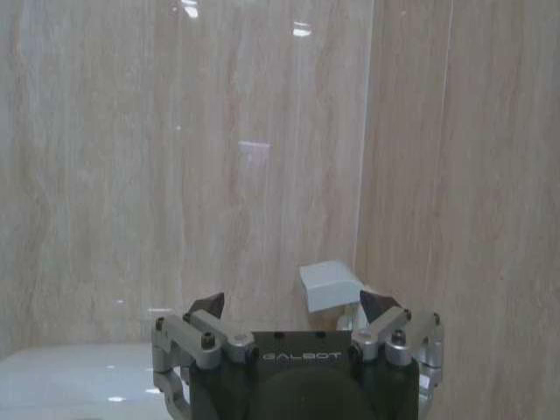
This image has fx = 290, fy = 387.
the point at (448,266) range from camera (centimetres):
32.7
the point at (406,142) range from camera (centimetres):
41.9
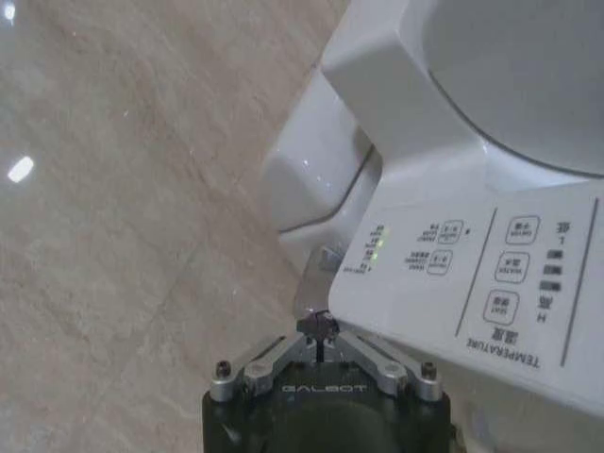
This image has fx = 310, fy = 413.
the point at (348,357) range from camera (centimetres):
14.9
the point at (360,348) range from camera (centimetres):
14.4
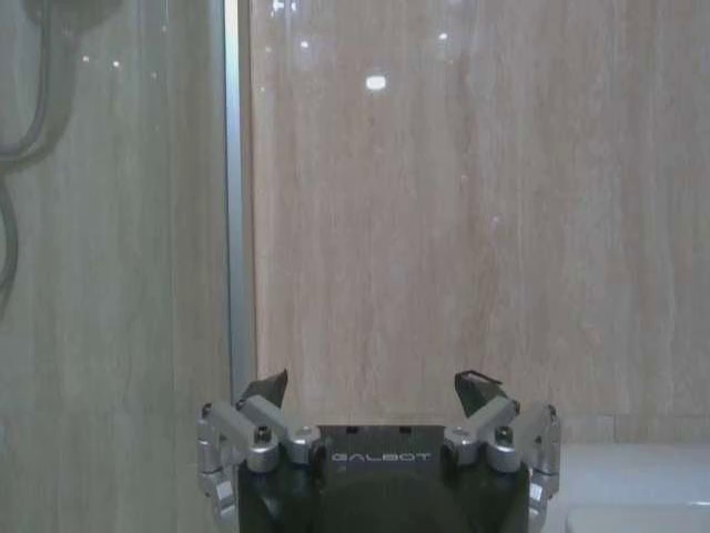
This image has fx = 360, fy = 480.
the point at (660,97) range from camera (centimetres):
48.3
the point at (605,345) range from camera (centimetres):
49.7
